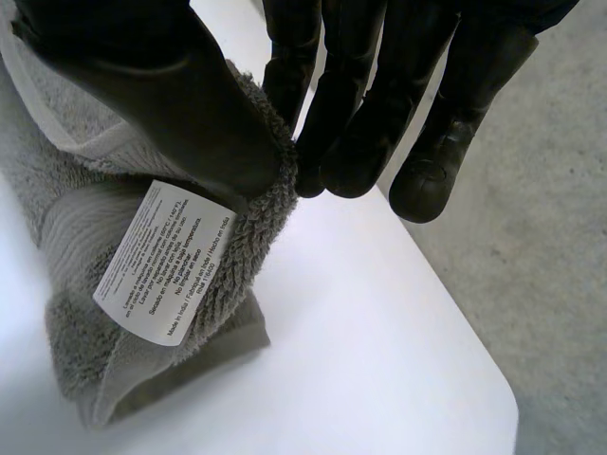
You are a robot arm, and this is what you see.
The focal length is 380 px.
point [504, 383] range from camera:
63 centimetres
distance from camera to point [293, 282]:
47 centimetres
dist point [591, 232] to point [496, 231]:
12 centimetres
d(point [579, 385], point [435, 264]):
28 centimetres
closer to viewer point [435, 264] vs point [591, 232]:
Point [591, 232]
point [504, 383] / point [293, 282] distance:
44 centimetres
